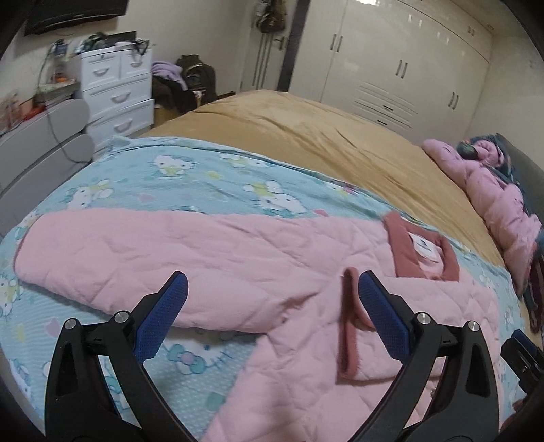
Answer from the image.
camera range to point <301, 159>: 56 centimetres
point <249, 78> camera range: 263 centimetres
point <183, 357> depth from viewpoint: 17 centimetres
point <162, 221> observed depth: 27 centimetres
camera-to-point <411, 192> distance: 59 centimetres
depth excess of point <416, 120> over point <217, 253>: 166 centimetres
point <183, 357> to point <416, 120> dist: 288 centimetres
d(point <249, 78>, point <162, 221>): 314 centimetres
